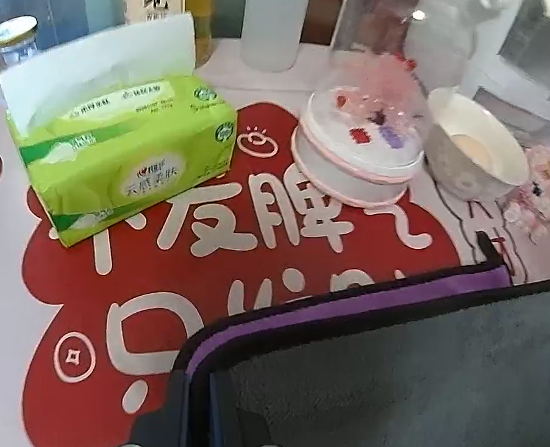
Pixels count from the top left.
What distance separates the green tissue box near <127, 160> from the camera in cm? Number only. 19.9
How far is pixel <119, 80> from me, looking through this camera in cm? Number only. 20.5
From this vantage point, how far off is pixel <56, 127> in cm? Number only. 18.8
Compare pixel <314, 29> with pixel <34, 143>: which one is closer to the camera? pixel <34, 143>
Compare the depth of pixel <291, 256> and pixel <382, 219>; which is closer to the camera? pixel <291, 256>
